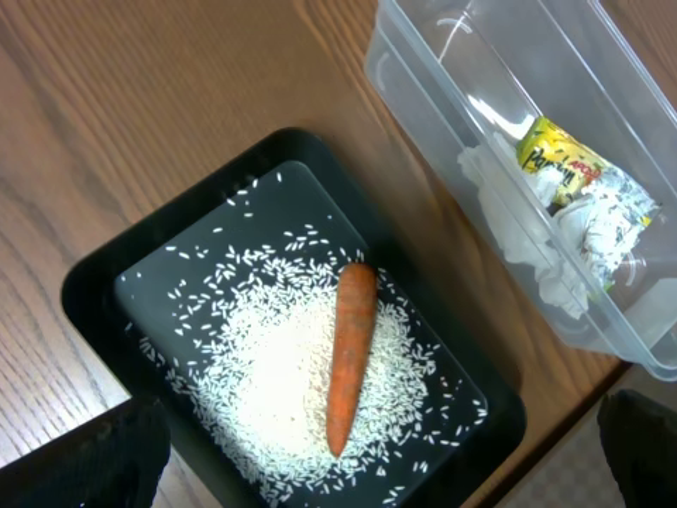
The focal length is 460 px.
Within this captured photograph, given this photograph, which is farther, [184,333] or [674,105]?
[674,105]

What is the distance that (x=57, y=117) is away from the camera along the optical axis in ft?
1.070

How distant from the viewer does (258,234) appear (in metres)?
0.333

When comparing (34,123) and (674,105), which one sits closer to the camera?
(34,123)

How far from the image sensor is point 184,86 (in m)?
0.340

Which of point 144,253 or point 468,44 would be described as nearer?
point 144,253

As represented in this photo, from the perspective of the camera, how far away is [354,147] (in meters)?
0.354

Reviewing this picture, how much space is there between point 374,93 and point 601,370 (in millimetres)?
295

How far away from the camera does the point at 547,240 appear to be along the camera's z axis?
0.907 feet

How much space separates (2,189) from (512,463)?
40.8cm

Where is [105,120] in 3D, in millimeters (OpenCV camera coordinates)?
(-160, -92, 330)

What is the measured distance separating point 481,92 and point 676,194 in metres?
0.170

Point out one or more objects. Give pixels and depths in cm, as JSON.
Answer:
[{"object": "black tray", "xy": [89, 288], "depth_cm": 30.8}]

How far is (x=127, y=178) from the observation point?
1.075 feet

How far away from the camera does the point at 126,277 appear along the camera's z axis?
0.318 metres

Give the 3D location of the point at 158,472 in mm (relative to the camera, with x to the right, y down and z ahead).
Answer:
(-37, 45, 98)

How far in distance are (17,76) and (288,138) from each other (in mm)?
183

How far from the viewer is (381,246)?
1.113ft
